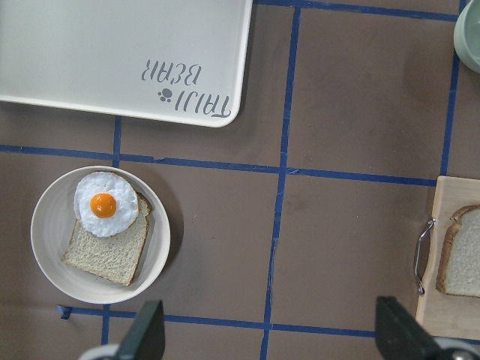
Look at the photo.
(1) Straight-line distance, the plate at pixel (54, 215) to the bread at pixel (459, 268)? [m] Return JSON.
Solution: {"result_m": 0.588}
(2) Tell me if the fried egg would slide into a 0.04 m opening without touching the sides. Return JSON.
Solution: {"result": false}
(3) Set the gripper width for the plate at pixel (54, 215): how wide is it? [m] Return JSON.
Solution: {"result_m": 0.196}
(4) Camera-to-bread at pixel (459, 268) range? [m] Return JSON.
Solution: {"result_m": 0.495}
